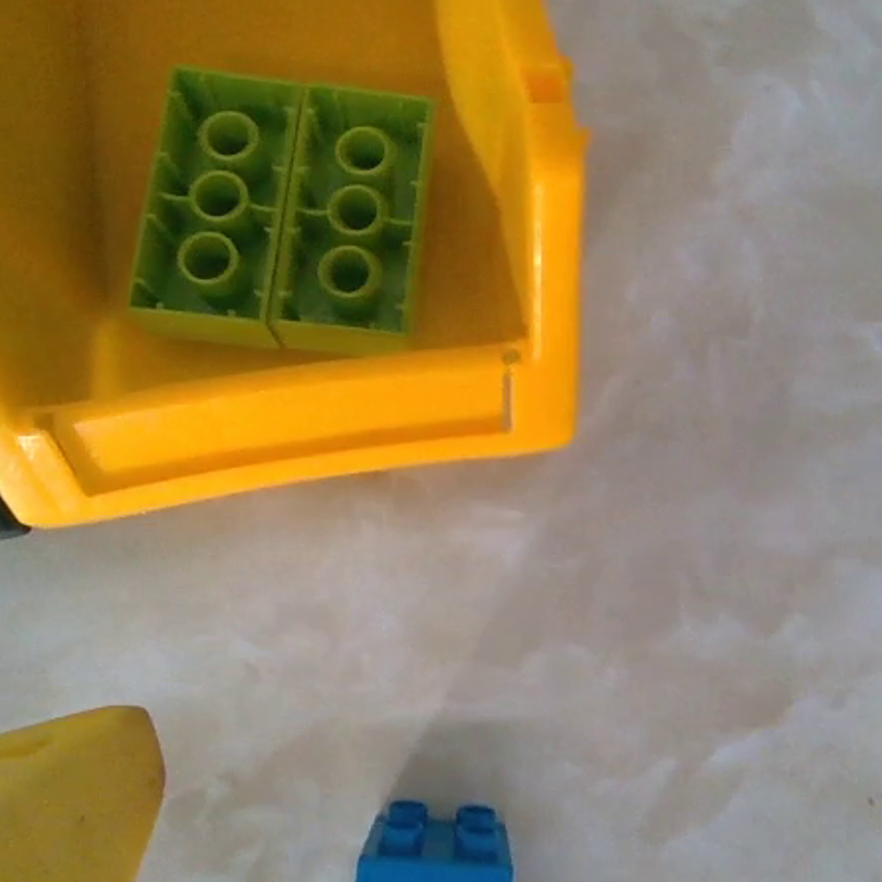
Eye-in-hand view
Is it wrong to say that the blue lego at [425, 869] sits right of the lime green brick at [220, 165] from the camera's point of view?
Options: yes | no
no
Imagine showing someone this image flipped left-to-right; which object would they see farther right, the blue lego at [425, 869] or the lime green brick at [220, 165]?
Options: the lime green brick | the blue lego
the lime green brick
Suppose the image is mirrored across its vertical midline. Is the yellow container at [90, 415] then right or left of centre?
Options: right | left
right
